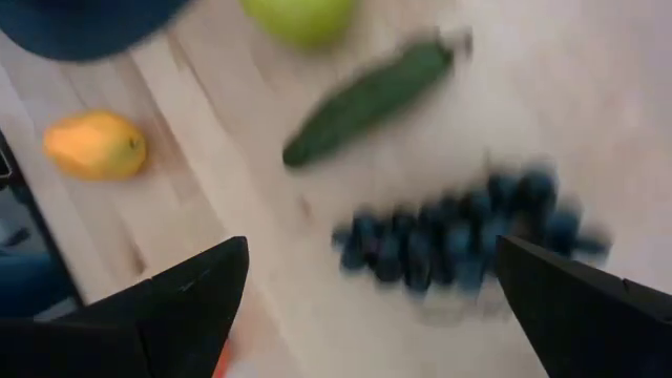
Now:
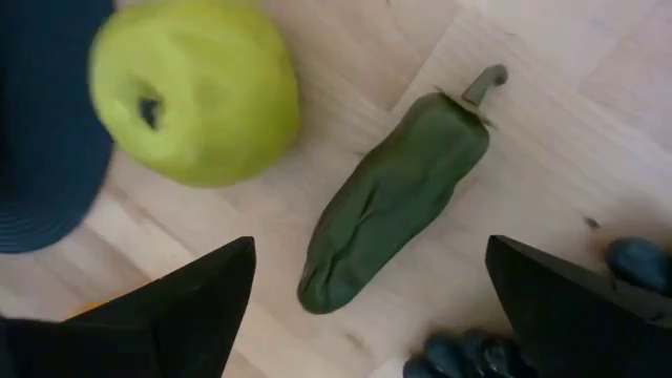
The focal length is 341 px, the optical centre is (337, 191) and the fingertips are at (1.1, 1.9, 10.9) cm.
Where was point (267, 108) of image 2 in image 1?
out of view
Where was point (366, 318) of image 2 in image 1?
[321, 192]
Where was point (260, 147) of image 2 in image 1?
[319, 25]
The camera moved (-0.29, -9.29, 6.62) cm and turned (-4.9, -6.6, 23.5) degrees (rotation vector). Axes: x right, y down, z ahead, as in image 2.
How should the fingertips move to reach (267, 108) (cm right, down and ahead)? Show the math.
Same point in image 1: out of view, so can't triangulate
Depth ~ 11.7 cm
Right of the camera = (x - centre x) * depth / focal length = (267 - 337) * 11.7 / 341 = -2.4 cm
Down from the camera = (y - centre y) * depth / focal length = (108 - 191) * 11.7 / 341 = -2.8 cm
From the fingertips = (right, down, depth) - fingertips = (-2.4, -2.8, 11.7) - (1.1, 1.9, 10.9) = (-3.5, -4.7, 0.8) cm
Is that point where the fingertips would close? no
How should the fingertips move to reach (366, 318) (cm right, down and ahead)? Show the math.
Same point in image 1: (321, 192)
Lens distortion: small
Corrected for the turn = (321, 192) rotated by (4.9, 6.6, -23.5) degrees = (355, 162)
Parallax in y = 162 - 318 = -156 px
Pixels from centre = 162 - 191 = -29 px
Depth = (focal length * move down - pixels from centre * move ahead) / parallax = (341 * (-9.29) - (-29) * 6.62) / (-156) = (-3167.89 - (-191.98)) / (-156) = -2975.91 / (-156) = 19.1 cm
Right of the camera = (x - centre x) * depth / focal length = (366 - 337) * 19.1 / 341 = 1.6 cm
Down from the camera = (y - centre y) * depth / focal length = (318 - 191) * 19.1 / 341 = 7.1 cm
From the fingertips = (right, down, depth) - fingertips = (1.6, 7.1, 19.1) - (1.1, 1.9, 10.9) = (0.5, 5.2, 8.2) cm
Is that point where the fingertips would close? no
